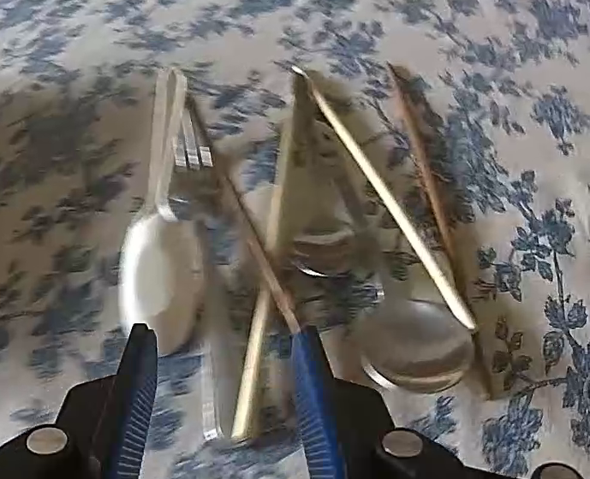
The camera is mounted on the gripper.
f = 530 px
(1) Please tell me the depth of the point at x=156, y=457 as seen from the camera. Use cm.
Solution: Roughly 18.4cm.
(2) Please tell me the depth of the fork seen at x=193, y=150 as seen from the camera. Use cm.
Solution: About 27.7cm.
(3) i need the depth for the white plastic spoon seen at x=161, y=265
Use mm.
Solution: 215mm from the camera.
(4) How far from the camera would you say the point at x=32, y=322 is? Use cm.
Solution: Approximately 21.9cm.
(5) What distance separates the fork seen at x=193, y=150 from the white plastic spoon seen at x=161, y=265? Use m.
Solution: It comes to 0.086m.
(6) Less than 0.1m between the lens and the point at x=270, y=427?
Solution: No.
